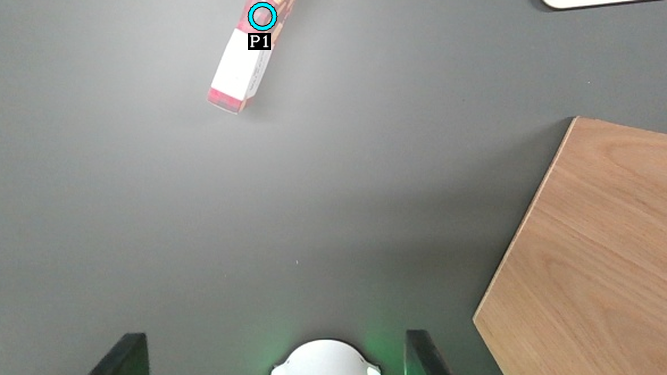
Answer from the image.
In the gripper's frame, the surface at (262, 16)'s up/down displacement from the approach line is 19 centimeters up.
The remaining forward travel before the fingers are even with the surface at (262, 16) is 36 centimeters.
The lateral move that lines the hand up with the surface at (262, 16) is 3 centimeters left.
